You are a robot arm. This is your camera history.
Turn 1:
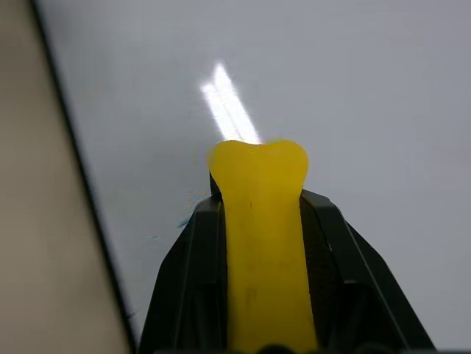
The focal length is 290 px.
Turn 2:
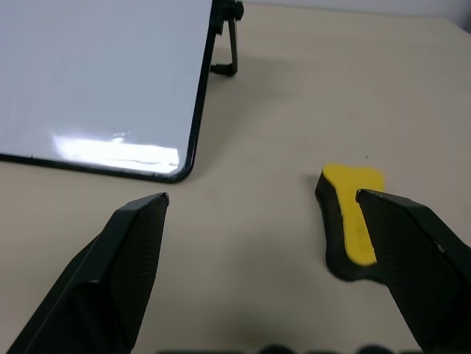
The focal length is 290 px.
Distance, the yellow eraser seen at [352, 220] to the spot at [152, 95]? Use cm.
14.5

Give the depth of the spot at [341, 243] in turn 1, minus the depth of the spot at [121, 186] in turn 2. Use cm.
-11.8

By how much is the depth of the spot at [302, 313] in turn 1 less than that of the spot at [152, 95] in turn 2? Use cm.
12.0

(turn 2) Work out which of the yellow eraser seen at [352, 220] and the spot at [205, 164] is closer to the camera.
yellow eraser seen at [352, 220]

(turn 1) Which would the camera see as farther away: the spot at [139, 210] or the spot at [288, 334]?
spot at [139, 210]

